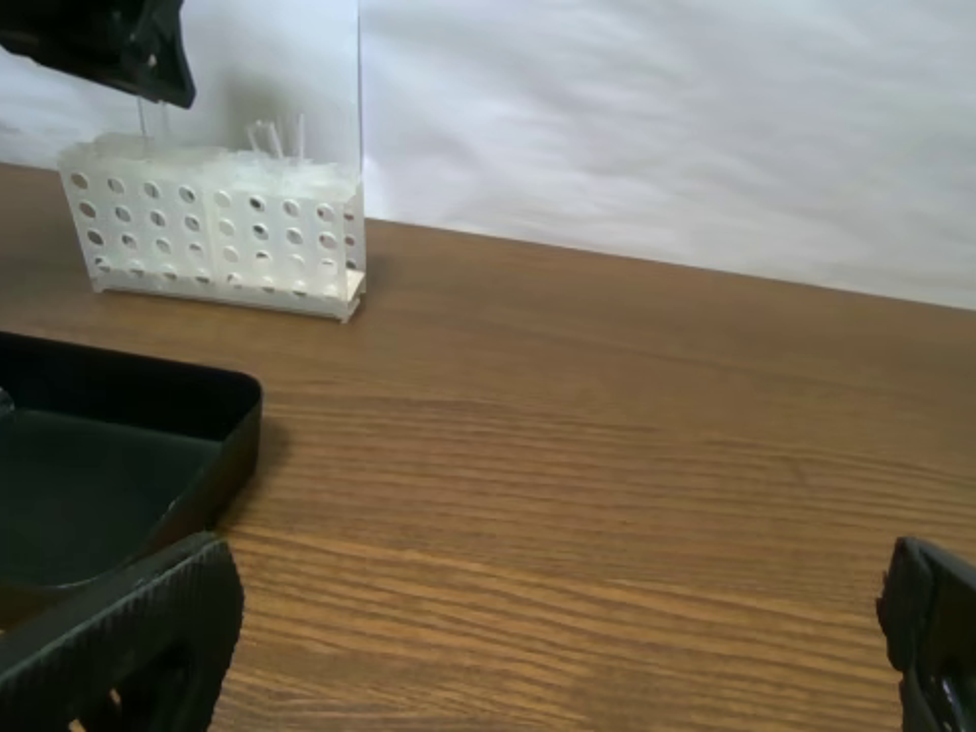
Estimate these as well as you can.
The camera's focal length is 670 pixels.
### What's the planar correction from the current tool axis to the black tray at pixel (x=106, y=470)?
22.4 cm left, then 12.1 cm down.

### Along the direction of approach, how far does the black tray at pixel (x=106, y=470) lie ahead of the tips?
18.4 cm.

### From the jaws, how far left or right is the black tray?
22.4 cm left.

